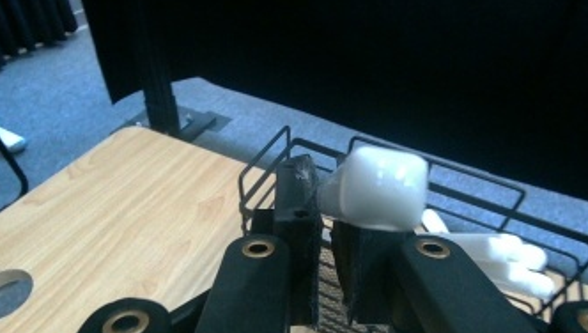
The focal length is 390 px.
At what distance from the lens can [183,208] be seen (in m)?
0.405

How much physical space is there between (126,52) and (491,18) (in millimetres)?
1138

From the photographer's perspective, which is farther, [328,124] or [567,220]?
[328,124]

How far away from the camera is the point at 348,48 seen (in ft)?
3.694

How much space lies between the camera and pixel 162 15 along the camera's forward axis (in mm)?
1277

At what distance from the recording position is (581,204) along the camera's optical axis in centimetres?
134.1

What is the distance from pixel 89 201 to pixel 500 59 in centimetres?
97.6

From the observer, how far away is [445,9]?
0.959 meters

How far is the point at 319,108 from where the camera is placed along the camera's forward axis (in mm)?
1299

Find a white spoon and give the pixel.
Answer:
(376, 186)

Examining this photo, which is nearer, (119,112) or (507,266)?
(507,266)

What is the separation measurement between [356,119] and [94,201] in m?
0.968

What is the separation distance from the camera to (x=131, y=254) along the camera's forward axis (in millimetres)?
357

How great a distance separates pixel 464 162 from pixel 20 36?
6.974 ft

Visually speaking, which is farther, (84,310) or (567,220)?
(567,220)

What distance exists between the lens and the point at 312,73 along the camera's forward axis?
1228 millimetres

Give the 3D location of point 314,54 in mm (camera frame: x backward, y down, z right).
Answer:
(-1184, -343, 61)

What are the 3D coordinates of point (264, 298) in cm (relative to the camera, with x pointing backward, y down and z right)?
(-6.0, 2.1, -0.5)
